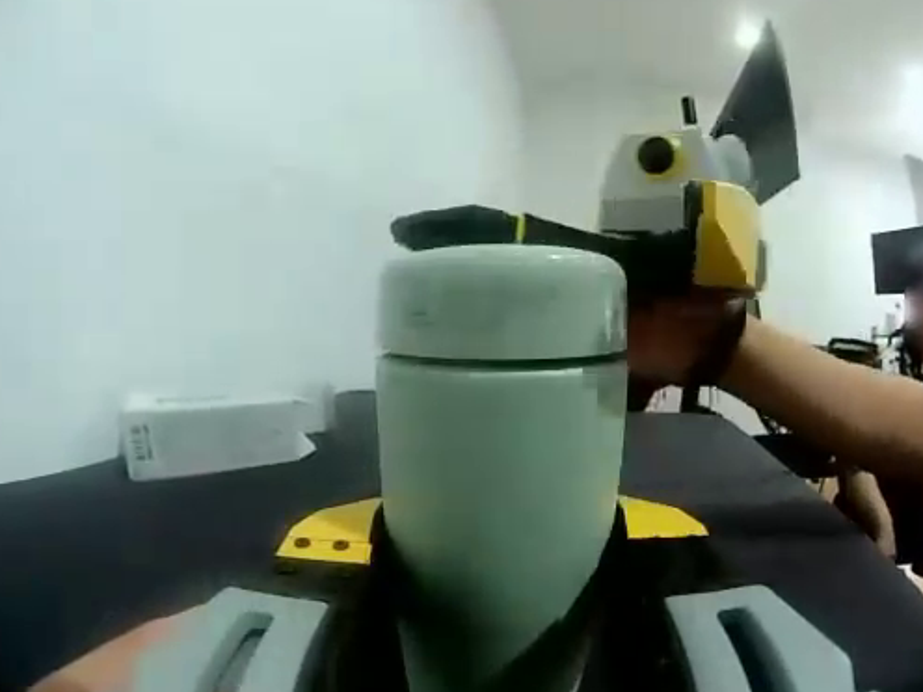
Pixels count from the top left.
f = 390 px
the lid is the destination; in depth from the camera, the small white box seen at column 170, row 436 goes closer
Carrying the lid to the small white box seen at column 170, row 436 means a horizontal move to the left in the frame.
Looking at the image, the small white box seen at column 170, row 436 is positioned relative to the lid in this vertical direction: down.
